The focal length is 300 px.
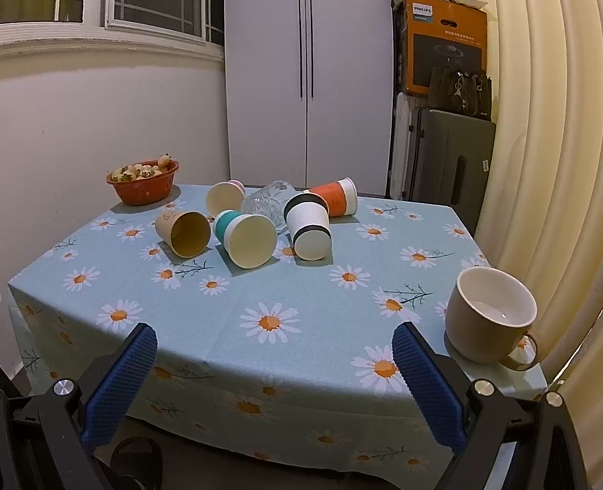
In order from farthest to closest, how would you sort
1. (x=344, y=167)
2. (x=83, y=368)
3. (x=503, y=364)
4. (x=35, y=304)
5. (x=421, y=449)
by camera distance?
(x=344, y=167), (x=83, y=368), (x=35, y=304), (x=421, y=449), (x=503, y=364)

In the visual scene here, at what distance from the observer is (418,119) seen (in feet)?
3.881

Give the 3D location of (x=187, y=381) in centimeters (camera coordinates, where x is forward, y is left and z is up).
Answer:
(28.0, 12.1, -15.0)

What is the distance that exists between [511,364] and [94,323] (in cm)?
47.5

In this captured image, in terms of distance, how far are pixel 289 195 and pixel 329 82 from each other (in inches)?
52.20

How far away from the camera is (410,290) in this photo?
37.0 cm

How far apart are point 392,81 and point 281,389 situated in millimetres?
1690

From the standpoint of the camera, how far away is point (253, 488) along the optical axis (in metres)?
0.440

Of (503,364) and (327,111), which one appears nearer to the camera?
(503,364)

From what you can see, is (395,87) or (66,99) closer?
(66,99)

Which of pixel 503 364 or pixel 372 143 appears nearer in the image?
pixel 503 364

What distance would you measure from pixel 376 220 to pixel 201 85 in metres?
1.353

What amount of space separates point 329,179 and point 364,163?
0.247 meters

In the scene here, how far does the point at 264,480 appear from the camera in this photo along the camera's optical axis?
1.509 ft

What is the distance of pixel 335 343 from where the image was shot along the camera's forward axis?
29.0 centimetres

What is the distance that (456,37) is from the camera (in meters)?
1.012

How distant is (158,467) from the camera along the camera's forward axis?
16.87 inches

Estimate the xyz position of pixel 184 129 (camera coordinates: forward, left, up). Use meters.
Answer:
(1.313, 0.576, 0.587)

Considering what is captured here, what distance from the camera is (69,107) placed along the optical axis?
611mm

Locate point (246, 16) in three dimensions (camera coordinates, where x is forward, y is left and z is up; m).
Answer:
(1.354, 0.291, 1.383)

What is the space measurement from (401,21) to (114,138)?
4.940 feet

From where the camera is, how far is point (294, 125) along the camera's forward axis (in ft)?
5.468

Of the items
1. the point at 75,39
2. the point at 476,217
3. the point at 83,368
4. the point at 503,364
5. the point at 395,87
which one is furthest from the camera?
the point at 395,87
